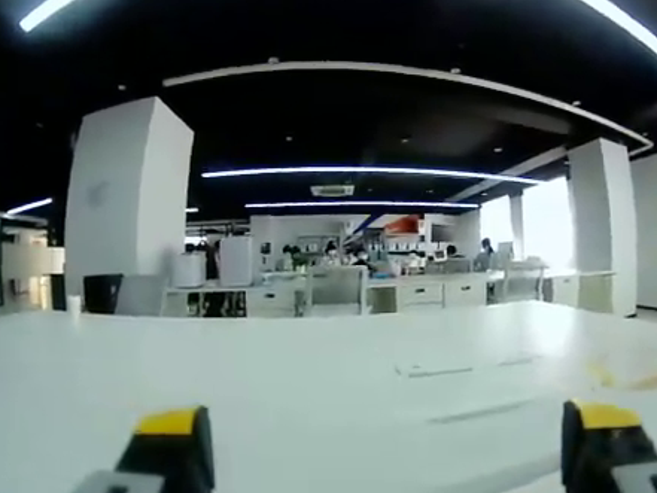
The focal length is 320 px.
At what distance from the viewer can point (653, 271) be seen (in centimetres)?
288.4

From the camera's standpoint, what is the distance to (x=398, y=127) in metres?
3.995

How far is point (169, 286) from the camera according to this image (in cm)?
273.0

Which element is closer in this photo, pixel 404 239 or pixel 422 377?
pixel 422 377

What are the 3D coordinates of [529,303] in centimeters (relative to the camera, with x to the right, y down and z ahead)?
(80.6, 22.6, 106.6)

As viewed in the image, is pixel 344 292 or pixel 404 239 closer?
pixel 344 292

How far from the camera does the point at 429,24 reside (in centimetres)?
210.5

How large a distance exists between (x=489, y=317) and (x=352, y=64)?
2.691 m

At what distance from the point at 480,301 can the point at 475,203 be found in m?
3.383

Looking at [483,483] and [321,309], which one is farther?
[321,309]

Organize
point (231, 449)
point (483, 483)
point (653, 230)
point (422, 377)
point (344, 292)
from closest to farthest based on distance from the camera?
point (483, 483)
point (231, 449)
point (422, 377)
point (344, 292)
point (653, 230)

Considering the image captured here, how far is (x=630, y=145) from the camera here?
3029 mm

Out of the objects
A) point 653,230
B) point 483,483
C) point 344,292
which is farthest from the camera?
point 653,230

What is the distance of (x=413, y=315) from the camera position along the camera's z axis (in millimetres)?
1032

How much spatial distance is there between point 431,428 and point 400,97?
3607mm

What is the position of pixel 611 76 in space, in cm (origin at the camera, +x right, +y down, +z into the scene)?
(294.7, -199.2, 197.9)

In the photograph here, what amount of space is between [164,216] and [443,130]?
3670 millimetres

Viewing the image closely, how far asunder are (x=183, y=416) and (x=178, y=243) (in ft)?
11.820

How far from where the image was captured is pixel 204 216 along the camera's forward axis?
5355 millimetres

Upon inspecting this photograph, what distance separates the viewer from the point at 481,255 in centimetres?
464.0

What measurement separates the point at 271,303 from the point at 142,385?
1.993 metres

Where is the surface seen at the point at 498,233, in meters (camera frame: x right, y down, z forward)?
(3.155, -0.285, 5.263)

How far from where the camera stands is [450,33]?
2167 millimetres
